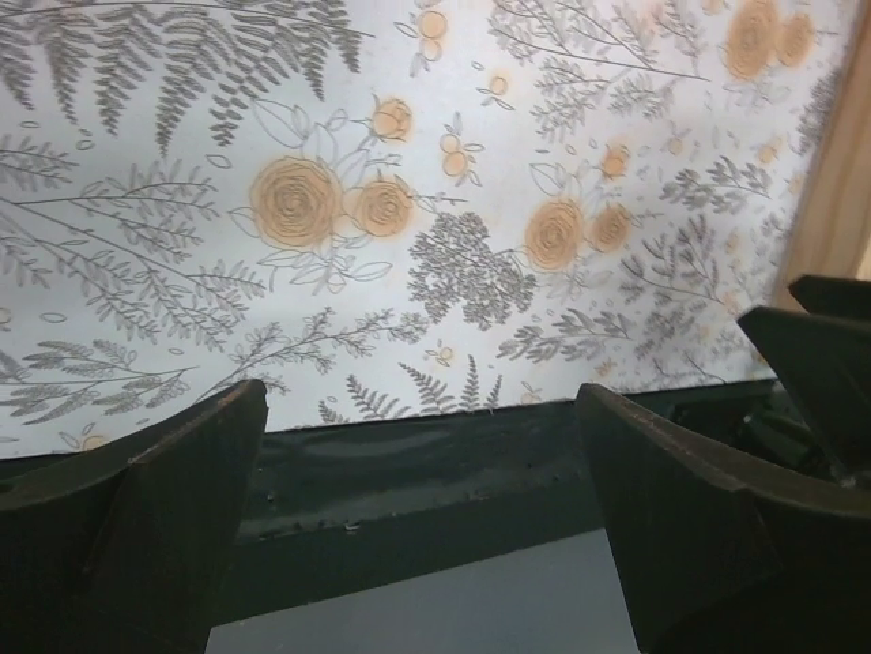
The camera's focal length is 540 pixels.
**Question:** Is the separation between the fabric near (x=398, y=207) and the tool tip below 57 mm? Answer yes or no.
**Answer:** no

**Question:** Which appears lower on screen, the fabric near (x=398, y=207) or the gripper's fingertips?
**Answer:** the gripper's fingertips

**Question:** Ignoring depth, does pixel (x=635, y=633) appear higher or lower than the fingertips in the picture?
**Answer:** lower

